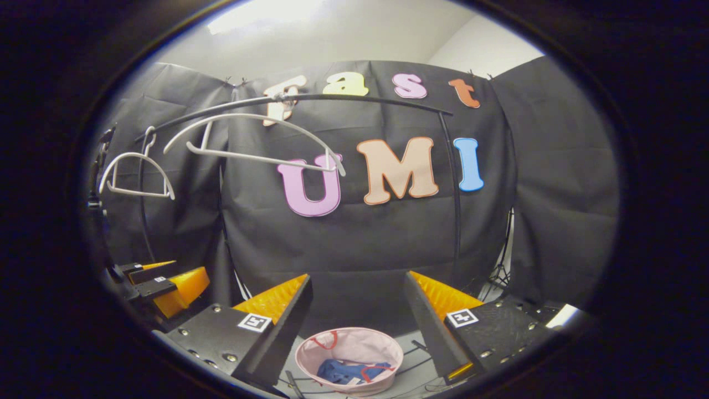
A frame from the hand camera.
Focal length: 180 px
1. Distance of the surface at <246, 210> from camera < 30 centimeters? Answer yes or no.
no
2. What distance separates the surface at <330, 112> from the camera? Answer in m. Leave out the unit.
0.738
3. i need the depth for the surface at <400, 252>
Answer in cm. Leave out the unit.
75.9
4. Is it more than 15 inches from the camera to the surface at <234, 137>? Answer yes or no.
yes
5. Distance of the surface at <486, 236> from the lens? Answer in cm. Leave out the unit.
77.0
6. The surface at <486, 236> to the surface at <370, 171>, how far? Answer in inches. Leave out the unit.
29.6
